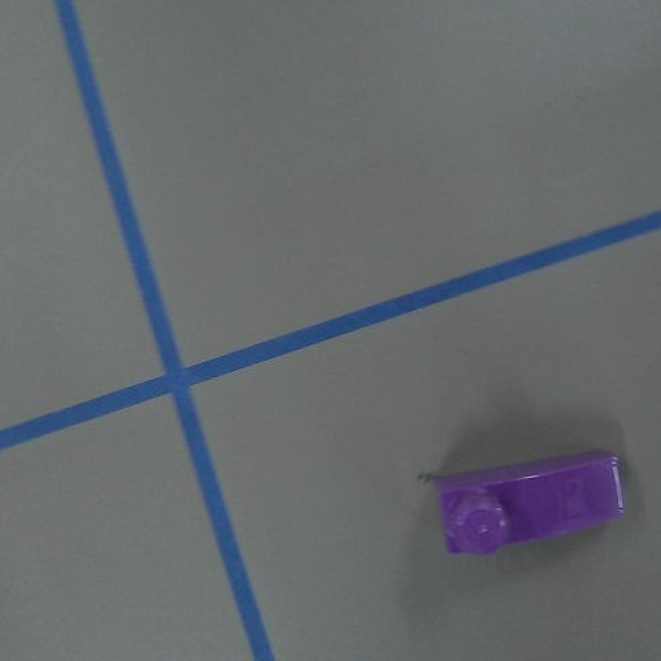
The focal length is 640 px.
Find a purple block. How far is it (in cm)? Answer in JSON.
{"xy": [530, 504], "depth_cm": 30.4}
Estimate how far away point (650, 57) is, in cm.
36.0
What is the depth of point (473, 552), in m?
0.285
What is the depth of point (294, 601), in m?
0.335
